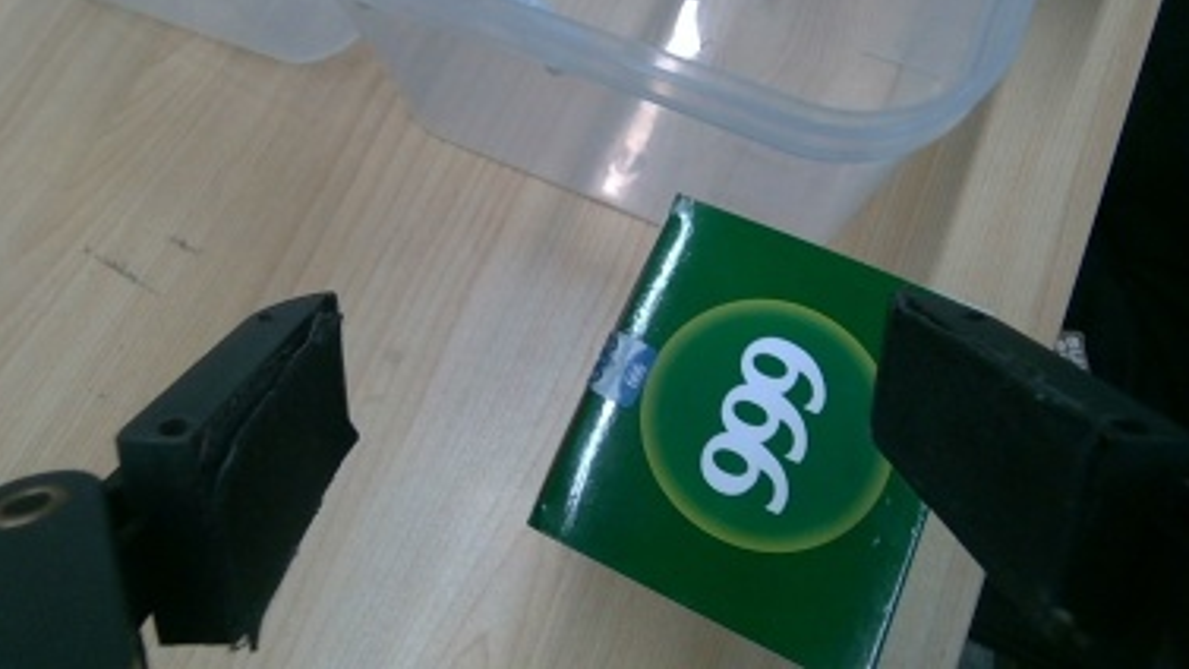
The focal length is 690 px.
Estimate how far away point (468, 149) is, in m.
0.258
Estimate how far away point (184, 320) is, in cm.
25.3
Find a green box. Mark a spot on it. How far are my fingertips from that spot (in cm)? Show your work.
Where the fingertips would meet: pixel (597, 336), depth ≈ 11.4 cm
Green box: pixel (726, 490), depth ≈ 14.4 cm
Ahead = object depth − fingertip depth = 14.4 − 11.4 = 3.0 cm
Right of the fingertips ≈ 3.0 cm
Down from the fingertips ≈ 3.5 cm
Total distance = √(ahead² + right² + down²) = √(3.0² + 3.0² + 3.5²) = 5.5 cm
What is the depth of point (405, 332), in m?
0.242
